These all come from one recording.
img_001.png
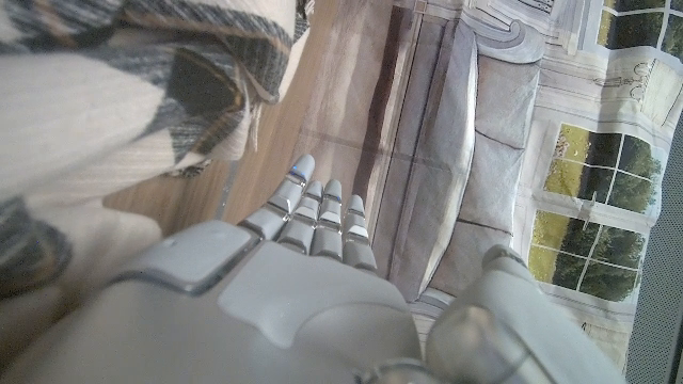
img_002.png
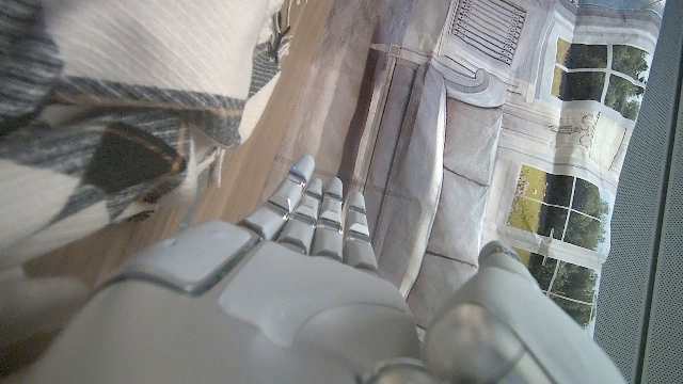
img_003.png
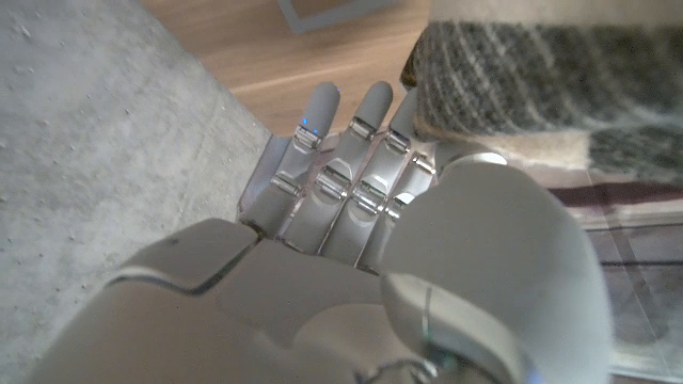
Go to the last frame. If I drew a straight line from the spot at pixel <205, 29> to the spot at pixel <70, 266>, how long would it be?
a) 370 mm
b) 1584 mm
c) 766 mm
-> a
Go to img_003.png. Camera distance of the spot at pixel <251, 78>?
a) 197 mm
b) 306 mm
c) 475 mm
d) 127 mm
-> c
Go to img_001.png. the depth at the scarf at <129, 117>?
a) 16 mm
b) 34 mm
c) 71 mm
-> c
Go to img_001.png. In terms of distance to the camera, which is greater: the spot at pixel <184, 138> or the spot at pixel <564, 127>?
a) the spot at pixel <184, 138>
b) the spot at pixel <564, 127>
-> b
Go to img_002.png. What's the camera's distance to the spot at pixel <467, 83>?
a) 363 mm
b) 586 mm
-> b
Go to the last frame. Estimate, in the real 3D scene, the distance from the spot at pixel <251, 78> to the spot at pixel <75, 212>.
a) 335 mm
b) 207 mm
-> a
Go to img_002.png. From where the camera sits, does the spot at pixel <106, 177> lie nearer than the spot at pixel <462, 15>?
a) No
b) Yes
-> b
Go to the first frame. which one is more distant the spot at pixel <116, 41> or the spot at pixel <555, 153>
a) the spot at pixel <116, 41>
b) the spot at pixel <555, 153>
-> b
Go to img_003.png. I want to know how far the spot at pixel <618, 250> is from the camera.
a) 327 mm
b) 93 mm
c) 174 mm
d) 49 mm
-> a
